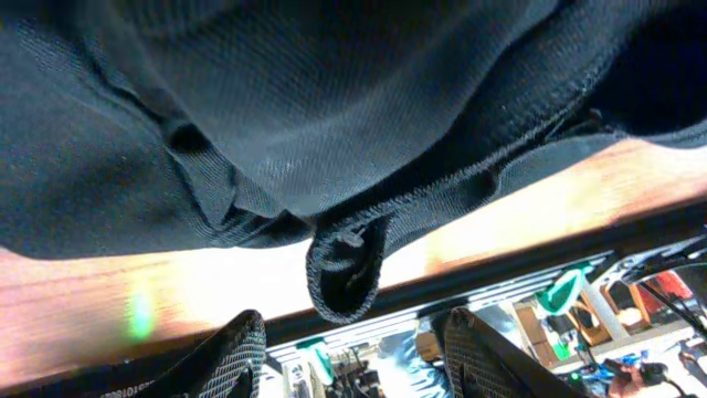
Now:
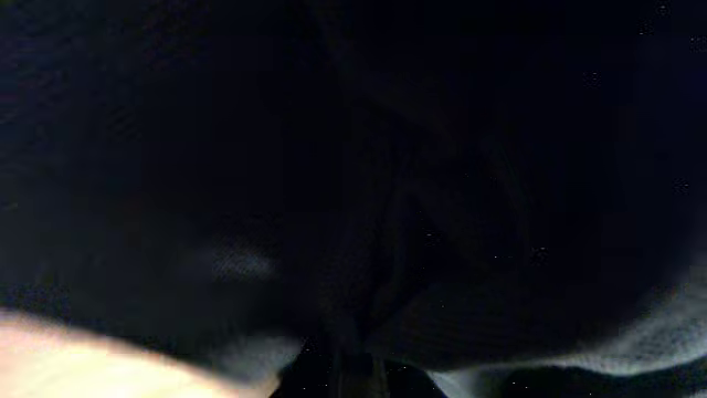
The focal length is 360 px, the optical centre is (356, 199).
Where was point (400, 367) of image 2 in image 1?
on the gripper
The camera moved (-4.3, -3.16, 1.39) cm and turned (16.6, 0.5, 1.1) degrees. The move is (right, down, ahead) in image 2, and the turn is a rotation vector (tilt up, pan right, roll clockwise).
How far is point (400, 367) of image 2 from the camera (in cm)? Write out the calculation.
In image 1: it moves with the camera, so can't triangulate
Estimated depth ~ 6.4 cm
